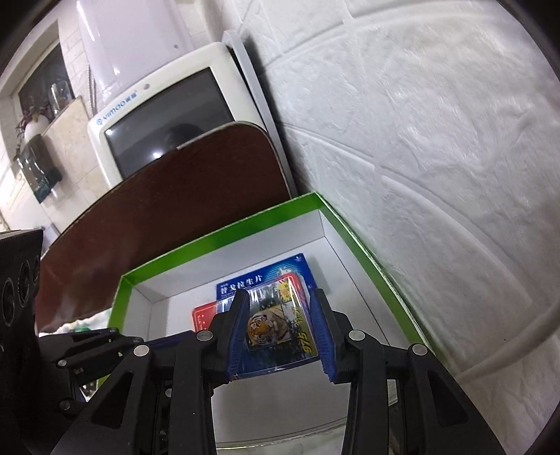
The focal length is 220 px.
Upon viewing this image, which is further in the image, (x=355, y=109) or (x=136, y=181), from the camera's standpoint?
(x=136, y=181)

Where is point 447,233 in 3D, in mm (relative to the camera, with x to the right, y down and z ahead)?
(69, -2, 68)

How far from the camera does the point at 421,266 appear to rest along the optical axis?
0.10m

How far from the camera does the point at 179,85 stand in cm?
18.8

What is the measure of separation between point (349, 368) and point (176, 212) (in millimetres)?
222

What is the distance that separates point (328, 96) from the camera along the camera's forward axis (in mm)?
110

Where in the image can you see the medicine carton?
(262,276)

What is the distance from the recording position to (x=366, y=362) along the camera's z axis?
6.1 centimetres

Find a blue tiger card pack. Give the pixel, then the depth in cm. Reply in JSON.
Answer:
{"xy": [276, 333], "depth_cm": 12.2}

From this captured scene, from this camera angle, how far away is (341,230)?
0.19 meters

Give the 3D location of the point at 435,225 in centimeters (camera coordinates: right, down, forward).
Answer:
(6.7, -0.6, 7.4)

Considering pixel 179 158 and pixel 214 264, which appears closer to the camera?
pixel 179 158

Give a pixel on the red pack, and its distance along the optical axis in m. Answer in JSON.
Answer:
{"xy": [203, 316], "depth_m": 0.140}

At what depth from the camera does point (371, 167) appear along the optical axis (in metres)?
0.11

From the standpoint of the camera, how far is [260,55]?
6.70 inches

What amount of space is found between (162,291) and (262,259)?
15.0 cm

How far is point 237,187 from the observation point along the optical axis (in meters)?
0.22

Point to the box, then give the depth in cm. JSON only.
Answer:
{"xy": [217, 238], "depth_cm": 23.7}

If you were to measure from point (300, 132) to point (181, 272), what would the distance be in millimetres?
215

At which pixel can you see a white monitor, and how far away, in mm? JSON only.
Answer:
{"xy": [167, 116], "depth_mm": 202}

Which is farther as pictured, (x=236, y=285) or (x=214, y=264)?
(x=214, y=264)

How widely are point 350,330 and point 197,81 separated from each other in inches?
11.08
